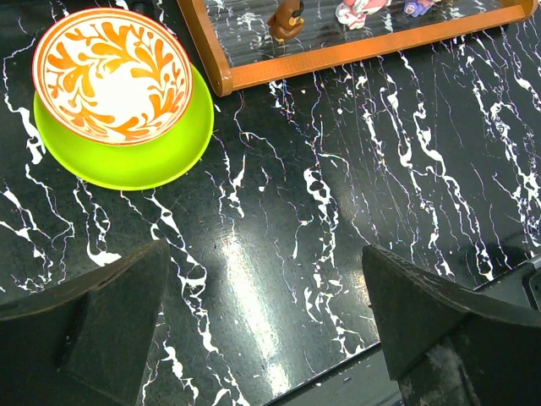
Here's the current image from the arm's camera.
State the distance between the gripper fingertips and the brown figurine. Give it in m. Tell me briefly.
0.260 m in a straight line.
State the distance between the gripper fingertips and the green plate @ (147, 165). Give it in m. Tell me briefly.
0.200 m in a straight line.
State the distance between the gripper fingertips and the toy @ (347, 13). Give it in m. Tell me briefly.
0.332 m in a straight line.
State the distance between the gripper fingertips and the patterned bowl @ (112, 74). Give it in m. Tell me briefly.
0.245 m in a straight line.
